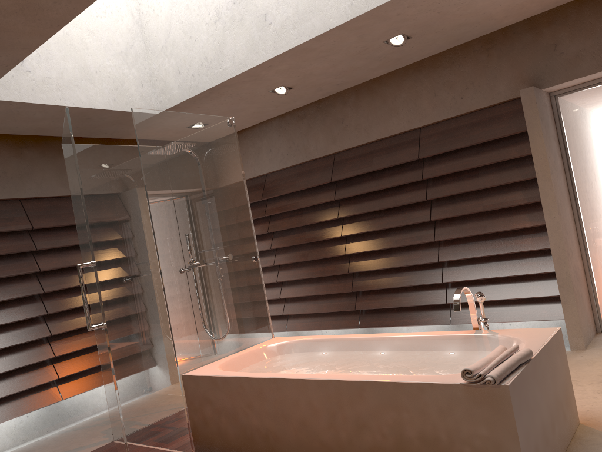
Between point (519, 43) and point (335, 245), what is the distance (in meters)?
2.51

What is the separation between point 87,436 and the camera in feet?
13.2

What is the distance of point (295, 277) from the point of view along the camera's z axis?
226 inches

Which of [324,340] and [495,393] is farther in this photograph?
[324,340]

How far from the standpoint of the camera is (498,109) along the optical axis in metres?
4.37

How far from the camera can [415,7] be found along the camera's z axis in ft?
10.8

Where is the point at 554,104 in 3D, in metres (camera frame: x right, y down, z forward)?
(2.08, -1.00, 4.29)

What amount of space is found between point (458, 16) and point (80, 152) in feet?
9.52

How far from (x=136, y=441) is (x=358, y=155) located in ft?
10.5

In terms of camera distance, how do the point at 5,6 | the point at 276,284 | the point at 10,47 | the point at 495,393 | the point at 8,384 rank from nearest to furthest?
the point at 495,393, the point at 5,6, the point at 10,47, the point at 8,384, the point at 276,284

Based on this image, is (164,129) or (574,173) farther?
(574,173)

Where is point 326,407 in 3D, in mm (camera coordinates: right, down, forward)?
(125, 887, 2550)

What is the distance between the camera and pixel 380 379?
237 cm

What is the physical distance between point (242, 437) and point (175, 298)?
94 cm

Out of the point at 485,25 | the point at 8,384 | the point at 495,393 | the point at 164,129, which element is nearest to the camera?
the point at 495,393

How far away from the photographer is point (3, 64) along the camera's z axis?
302 centimetres

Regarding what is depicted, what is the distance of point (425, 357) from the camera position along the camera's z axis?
2.91 m

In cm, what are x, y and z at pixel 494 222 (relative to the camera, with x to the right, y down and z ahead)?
(163, -3, 439)

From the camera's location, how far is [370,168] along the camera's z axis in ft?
16.5

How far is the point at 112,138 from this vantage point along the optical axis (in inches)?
213

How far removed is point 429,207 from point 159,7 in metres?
2.92

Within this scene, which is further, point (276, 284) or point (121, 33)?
point (276, 284)

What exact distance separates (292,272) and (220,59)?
8.45 ft
